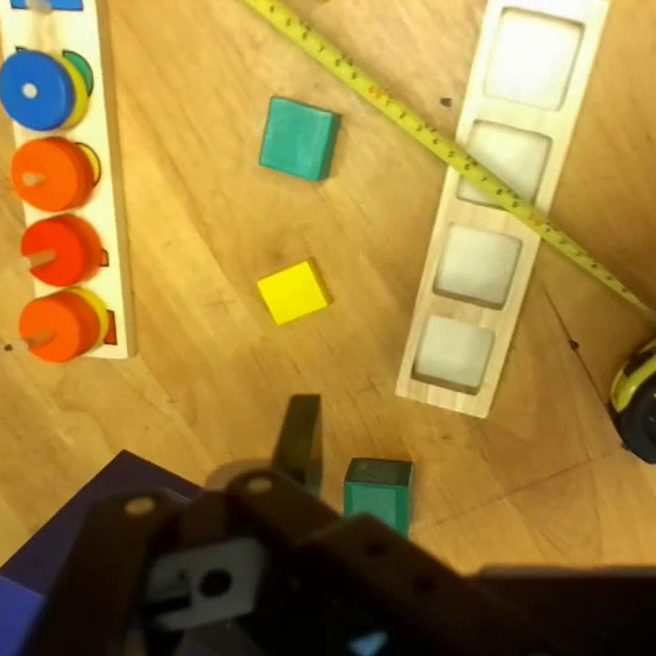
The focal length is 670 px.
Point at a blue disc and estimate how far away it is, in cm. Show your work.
Position in the image: (35, 89)
Edge pixels: (36, 51), (36, 130)
Size in pixels = 130 - 51 = 79 px
Actual size: about 3.7 cm
Depth = focal length * actual size / size in pixels = 670 * 3.7 / 79 = 31.4 cm
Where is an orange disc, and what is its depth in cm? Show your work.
Position in the image: (52, 179)
Edge pixels: (53, 138), (53, 210)
Size in pixels = 210 - 138 = 72 px
Actual size: about 3.6 cm
Depth = focal length * actual size / size in pixels = 670 * 3.6 / 72 = 33.5 cm
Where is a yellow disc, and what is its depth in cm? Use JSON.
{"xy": [72, 71], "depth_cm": 33.4}
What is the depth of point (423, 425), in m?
0.389
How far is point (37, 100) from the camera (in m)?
0.327
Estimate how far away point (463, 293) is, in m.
0.357
